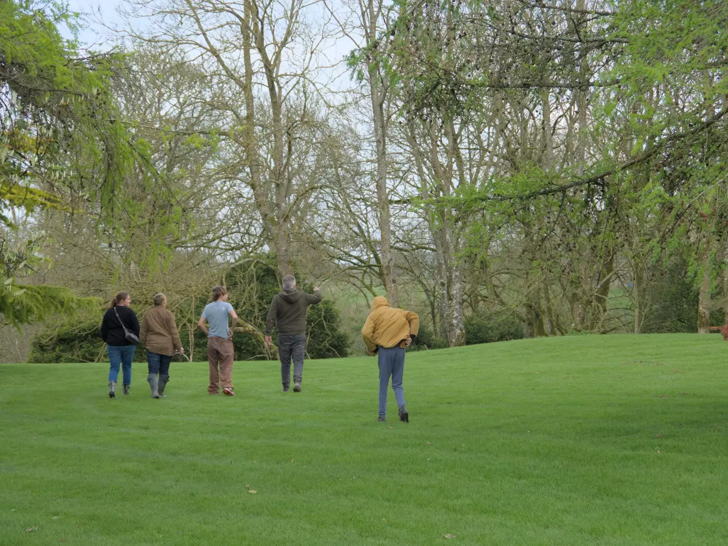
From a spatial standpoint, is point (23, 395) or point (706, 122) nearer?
point (706, 122)

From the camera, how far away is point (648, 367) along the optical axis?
17115 mm

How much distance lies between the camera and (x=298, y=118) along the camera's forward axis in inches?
1121

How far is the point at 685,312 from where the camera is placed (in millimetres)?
30526

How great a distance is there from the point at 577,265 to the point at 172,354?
7483 millimetres

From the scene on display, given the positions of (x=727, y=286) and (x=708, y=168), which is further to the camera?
(x=727, y=286)

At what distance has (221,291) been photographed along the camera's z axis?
1374 cm

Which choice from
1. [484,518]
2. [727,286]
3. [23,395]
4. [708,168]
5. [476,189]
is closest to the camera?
[484,518]

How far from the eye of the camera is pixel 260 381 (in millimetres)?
16587

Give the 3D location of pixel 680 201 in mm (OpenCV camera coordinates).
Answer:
(3307, -744, 7776)

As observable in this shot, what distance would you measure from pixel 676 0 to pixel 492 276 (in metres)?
22.7

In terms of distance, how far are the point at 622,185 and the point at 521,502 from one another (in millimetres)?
5010

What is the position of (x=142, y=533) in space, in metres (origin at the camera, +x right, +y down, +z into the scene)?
(-1.67, 1.97, 5.60)

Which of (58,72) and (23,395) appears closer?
(58,72)

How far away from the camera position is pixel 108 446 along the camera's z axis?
915 cm

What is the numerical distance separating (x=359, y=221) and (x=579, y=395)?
806 inches

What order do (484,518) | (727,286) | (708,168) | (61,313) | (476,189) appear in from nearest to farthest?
(484,518) < (708,168) < (476,189) < (61,313) < (727,286)

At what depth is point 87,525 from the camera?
19.0 feet

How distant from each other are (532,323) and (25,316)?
22.9m

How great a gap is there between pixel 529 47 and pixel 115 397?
967 cm

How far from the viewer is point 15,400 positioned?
13979 mm

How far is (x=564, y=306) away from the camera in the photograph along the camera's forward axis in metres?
34.7

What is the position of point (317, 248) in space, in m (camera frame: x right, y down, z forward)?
(-1.73, -0.92, 27.87)
